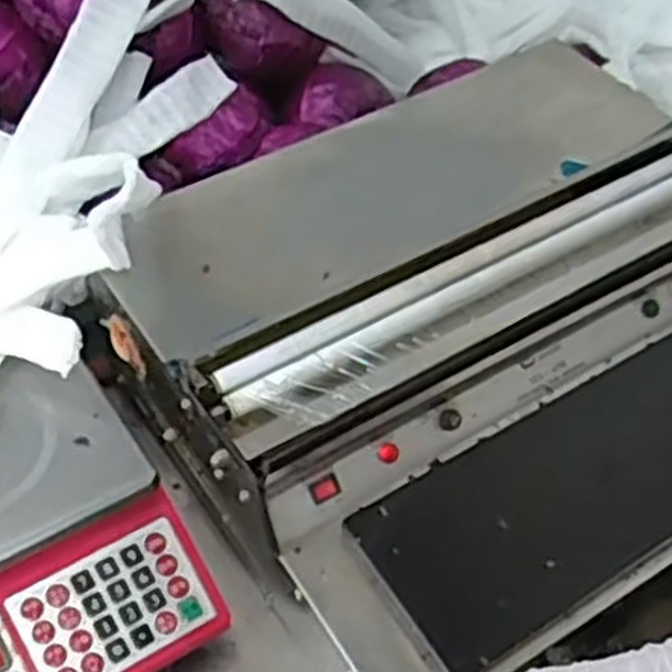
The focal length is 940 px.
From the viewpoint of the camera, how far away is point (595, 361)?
0.68m

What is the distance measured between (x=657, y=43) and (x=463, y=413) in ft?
1.29

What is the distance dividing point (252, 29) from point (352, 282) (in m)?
0.31

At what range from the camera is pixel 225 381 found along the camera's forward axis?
0.61 m

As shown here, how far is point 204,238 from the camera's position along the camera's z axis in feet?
2.26

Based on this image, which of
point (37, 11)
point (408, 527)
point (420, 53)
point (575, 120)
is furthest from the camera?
point (420, 53)

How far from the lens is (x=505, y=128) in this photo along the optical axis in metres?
0.77

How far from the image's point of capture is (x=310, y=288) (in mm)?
671

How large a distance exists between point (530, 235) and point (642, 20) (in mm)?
271

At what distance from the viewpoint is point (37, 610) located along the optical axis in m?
0.60

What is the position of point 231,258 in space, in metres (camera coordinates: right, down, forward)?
(-0.077, -0.055, 0.685)

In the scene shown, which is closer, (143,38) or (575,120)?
(575,120)

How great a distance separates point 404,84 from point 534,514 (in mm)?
479

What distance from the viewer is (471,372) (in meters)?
0.64

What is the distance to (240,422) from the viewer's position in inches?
24.12

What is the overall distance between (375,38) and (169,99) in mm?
206

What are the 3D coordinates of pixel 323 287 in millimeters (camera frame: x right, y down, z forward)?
(-9, -33, 663)

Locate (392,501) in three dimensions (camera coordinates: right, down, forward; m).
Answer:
(0.036, 0.108, 0.606)

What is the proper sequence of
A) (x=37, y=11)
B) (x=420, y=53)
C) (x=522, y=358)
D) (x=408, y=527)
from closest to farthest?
1. (x=408, y=527)
2. (x=522, y=358)
3. (x=37, y=11)
4. (x=420, y=53)

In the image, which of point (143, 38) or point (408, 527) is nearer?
point (408, 527)

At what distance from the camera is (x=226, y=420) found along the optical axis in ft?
2.00

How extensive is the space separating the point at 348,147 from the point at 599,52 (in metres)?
0.26
